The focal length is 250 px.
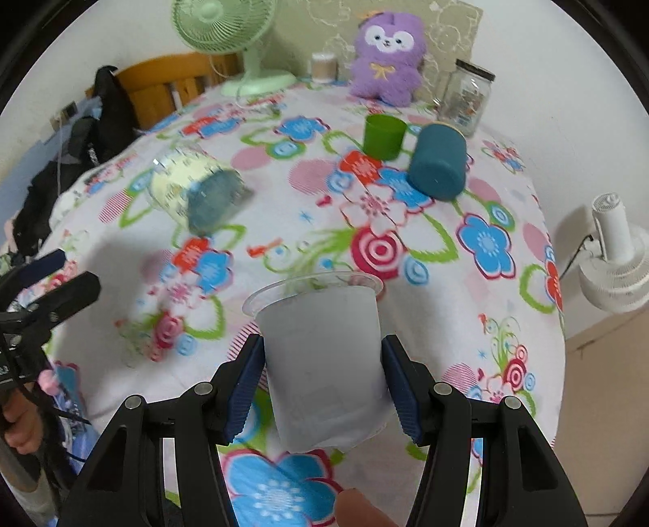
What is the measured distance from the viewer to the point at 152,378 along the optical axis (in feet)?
0.476

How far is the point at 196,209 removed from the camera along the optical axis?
0.174 m

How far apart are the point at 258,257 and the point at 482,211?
25.2 centimetres

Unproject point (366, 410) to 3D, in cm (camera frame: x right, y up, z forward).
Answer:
(1.7, -5.3, 8.8)

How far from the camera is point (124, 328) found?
161 millimetres

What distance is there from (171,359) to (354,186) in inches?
9.13

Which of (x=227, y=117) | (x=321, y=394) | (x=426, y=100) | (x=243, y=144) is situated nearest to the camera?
(x=321, y=394)

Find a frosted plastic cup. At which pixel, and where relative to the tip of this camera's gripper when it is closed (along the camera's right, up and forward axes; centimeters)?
[324,357], offset (0.0, 0.5, -3.5)

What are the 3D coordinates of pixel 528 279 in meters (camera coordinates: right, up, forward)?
(0.219, -0.003, 0.200)

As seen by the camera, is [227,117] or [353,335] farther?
[227,117]

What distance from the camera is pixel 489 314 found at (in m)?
0.180

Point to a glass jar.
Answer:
[466,97]

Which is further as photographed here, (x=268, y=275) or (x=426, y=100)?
(x=426, y=100)

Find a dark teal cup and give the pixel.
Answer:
(438, 161)

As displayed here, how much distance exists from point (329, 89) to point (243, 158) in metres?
0.304

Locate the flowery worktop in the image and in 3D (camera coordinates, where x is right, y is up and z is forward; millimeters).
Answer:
[466,283], at (126, -7, 194)

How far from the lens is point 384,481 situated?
0.119m

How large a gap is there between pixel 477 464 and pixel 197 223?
29.3 centimetres

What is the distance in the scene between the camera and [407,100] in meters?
0.368

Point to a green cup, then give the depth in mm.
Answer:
(383,135), 246 mm

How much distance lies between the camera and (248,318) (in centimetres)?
17.4

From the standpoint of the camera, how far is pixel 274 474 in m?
0.121
